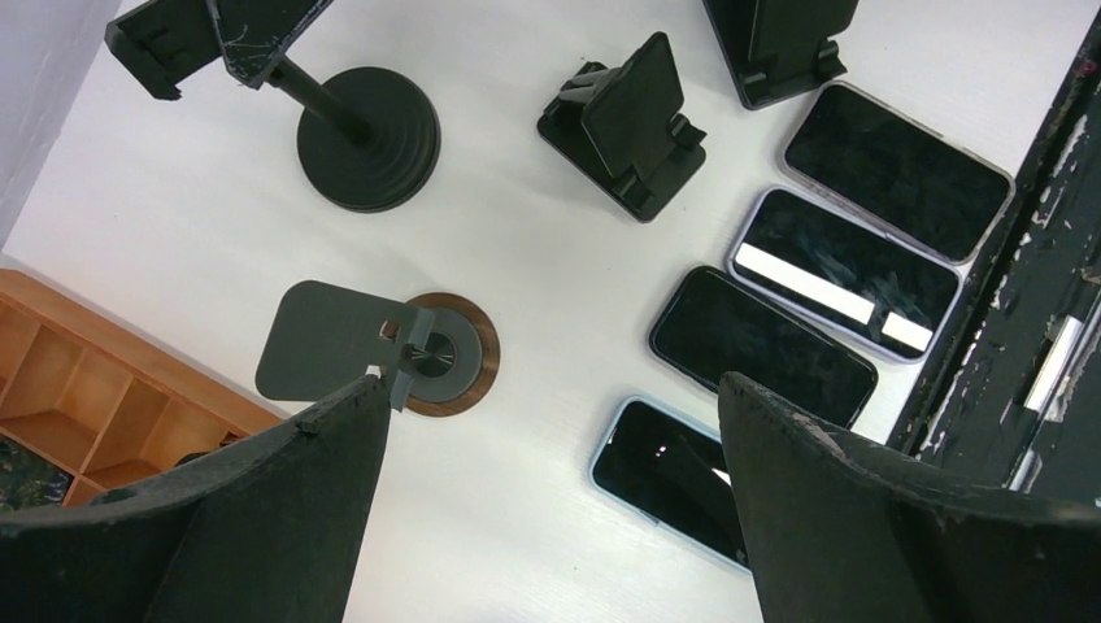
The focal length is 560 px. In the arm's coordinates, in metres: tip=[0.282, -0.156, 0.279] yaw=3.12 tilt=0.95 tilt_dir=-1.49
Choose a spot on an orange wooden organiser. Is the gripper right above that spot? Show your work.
Orange wooden organiser: pixel (135, 428)
Where the gripper would land: (606, 361)
Gap right in the image ≈ -0.359 m
Gap up in the image ≈ -0.051 m
Image right, in the arm's axes = (cos(yaw), sin(yaw)) = (cos(3.12), sin(3.12)) = (-1.000, 0.022)
Image up, in the arm's axes = (-sin(yaw), cos(yaw)) = (-0.022, -1.000)
Move = gap right * image right + gap up * image up = -0.359 * (-1.000, 0.022) + (-0.051) * (-0.022, -1.000) = (0.360, 0.043) m
Goal = tip + move = (0.282, -0.156) + (0.360, 0.043) = (0.642, -0.113) m
Distance to move = sqrt(0.360^2 + 0.043^2) = 0.363 m
Lined up (within 0.02 m)? 0.363 >= 0.02, so no
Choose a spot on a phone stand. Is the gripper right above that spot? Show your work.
Phone stand: pixel (613, 123)
Where the gripper would land: (606, 361)
Gap right in the image ≈ 0.011 m
Gap up in the image ≈ 0.140 m
Image right, in the arm's axes = (cos(yaw), sin(yaw)) = (cos(3.12), sin(3.12)) = (-1.000, 0.022)
Image up, in the arm's axes = (-sin(yaw), cos(yaw)) = (-0.022, -1.000)
Move = gap right * image right + gap up * image up = 0.011 * (-1.000, 0.022) + 0.140 * (-0.022, -1.000) = (-0.014, -0.140) m
Goal = tip + move = (0.282, -0.156) + (-0.014, -0.140) = (0.268, -0.296) m
Distance to move = sqrt((-0.014)^2 + (-0.140)^2) = 0.141 m
Lined up (within 0.02 m)? 0.141 >= 0.02, so no
